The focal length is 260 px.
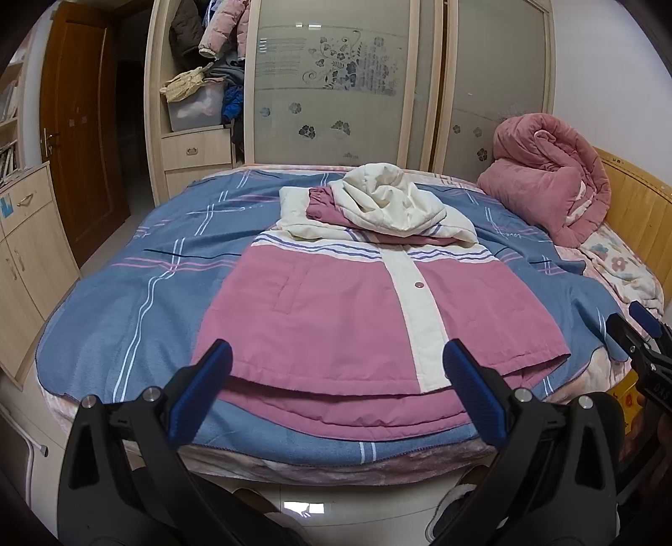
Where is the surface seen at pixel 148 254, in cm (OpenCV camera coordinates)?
(-38.3, -2.5, 42.3)

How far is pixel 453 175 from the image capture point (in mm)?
1308

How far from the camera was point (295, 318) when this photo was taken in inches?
12.08

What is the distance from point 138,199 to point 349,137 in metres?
2.362

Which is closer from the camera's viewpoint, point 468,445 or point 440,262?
point 468,445

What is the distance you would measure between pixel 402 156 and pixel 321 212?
91.4cm

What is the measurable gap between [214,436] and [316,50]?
4.524ft

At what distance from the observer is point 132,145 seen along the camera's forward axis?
2.130m

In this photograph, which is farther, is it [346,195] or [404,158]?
[404,158]

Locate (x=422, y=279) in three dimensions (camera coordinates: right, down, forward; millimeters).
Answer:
(144, 21, 414)

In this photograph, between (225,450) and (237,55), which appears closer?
(225,450)

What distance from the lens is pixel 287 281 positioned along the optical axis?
365 millimetres

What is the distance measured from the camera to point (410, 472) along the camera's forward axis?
0.893 ft

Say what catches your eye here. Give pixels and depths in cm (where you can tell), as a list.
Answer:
- rolled-up pink quilt [550, 185]: 71.3 cm
- wardrobe [332, 84]: 100.4 cm
- wooden headboard [639, 210]
- blue striped sheet [126, 303]: 31.4 cm

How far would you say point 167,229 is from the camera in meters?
0.547

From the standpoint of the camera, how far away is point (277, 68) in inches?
36.49

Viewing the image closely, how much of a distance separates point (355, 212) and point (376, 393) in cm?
36.4

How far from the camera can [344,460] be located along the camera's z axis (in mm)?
226
